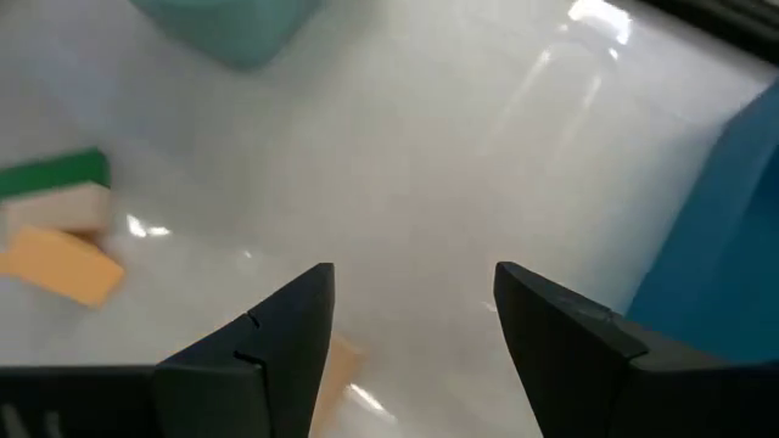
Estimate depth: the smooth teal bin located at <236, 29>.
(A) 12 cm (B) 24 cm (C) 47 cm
(B) 24 cm
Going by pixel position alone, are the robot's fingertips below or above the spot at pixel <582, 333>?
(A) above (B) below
(A) above
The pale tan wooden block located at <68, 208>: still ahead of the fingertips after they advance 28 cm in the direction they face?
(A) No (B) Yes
(A) No
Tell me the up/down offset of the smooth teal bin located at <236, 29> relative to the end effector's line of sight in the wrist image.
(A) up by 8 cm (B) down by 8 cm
(A) up by 8 cm
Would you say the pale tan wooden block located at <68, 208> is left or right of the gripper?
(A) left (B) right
(A) left
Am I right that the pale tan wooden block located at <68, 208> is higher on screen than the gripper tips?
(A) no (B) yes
(B) yes
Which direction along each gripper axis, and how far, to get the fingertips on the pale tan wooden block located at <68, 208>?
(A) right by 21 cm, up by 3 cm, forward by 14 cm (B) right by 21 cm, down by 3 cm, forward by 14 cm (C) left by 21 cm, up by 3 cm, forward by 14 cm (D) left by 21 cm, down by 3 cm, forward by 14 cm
(D) left by 21 cm, down by 3 cm, forward by 14 cm
